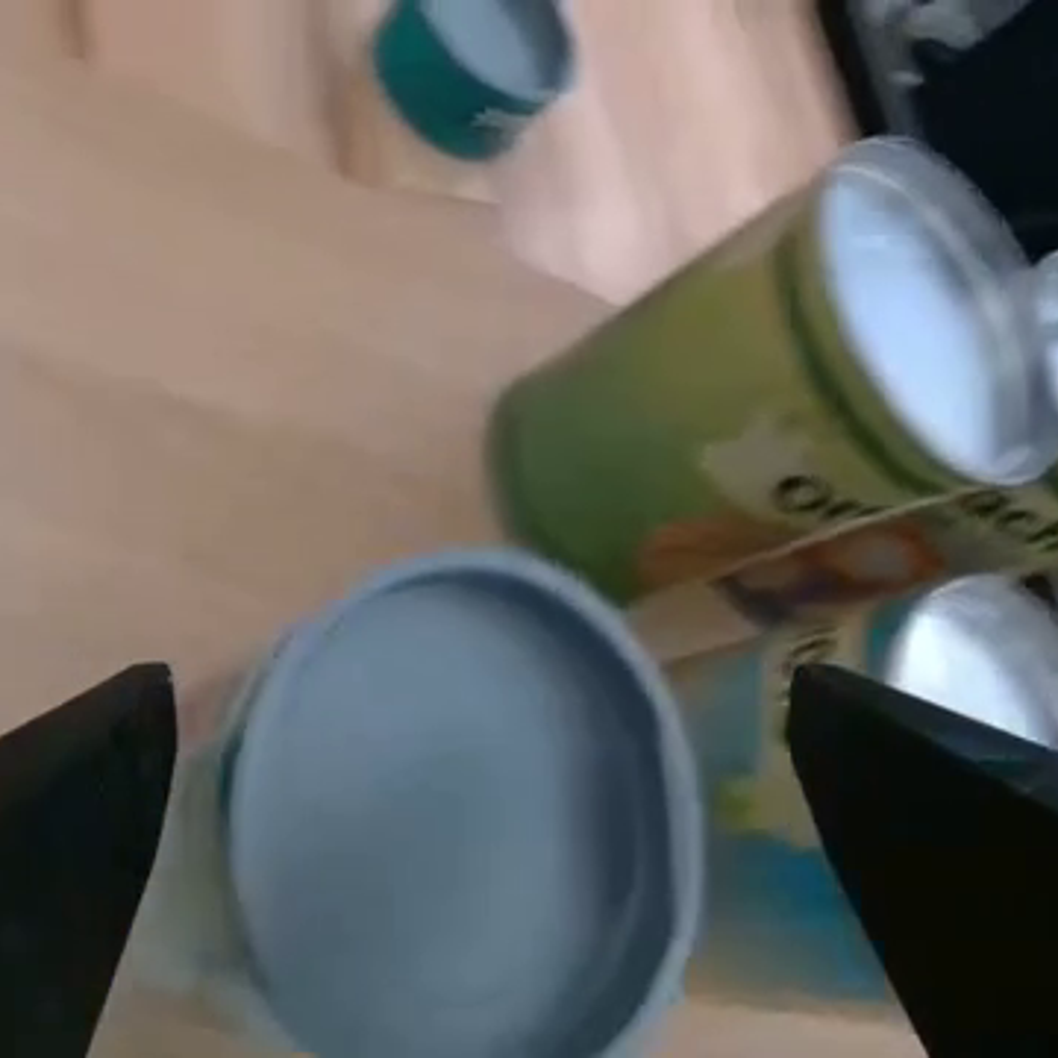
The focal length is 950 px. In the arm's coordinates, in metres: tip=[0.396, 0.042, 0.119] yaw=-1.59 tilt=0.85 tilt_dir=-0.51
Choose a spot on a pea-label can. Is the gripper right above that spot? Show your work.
Pea-label can: at (803, 395)
Where the gripper would land: (469, 705)
Offset right in the picture ~ 0.070 m
Offset up in the picture ~ 0.060 m
Picture right, in the arm's axes = (cos(yaw), sin(yaw)) = (cos(-1.59), sin(-1.59)) = (-0.019, -1.000)
Picture up, in the arm's axes = (-sin(yaw), cos(yaw)) = (1.000, -0.019)
Move = offset right * picture right + offset up * picture up = 0.070 * (-0.019, -1.000) + 0.060 * (1.000, -0.019) = (0.059, -0.071) m
Goal = tip + move = (0.396, 0.042) + (0.059, -0.071) = (0.455, -0.029) m
Distance to move = sqrt(0.059**2 + (-0.071)**2) = 0.092 m
Lined up (within 0.02 m)? 0.092 >= 0.02, so no
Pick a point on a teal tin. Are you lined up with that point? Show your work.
Teal tin: at (477, 60)
Where the gripper would land: (469, 705)
Offset right in the picture ~ 0.068 m
Offset up in the picture ~ 0.229 m
Picture right, in the arm's axes = (cos(yaw), sin(yaw)) = (cos(-1.59), sin(-1.59)) = (-0.019, -1.000)
Picture up, in the arm's axes = (-sin(yaw), cos(yaw)) = (1.000, -0.019)
Move = offset right * picture right + offset up * picture up = 0.068 * (-0.019, -1.000) + 0.229 * (1.000, -0.019) = (0.228, -0.072) m
Goal = tip + move = (0.396, 0.042) + (0.228, -0.072) = (0.624, -0.030) m
Distance to move = sqrt(0.228**2 + (-0.072)**2) = 0.239 m
Lined up (within 0.02 m)? 0.239 >= 0.02, so no
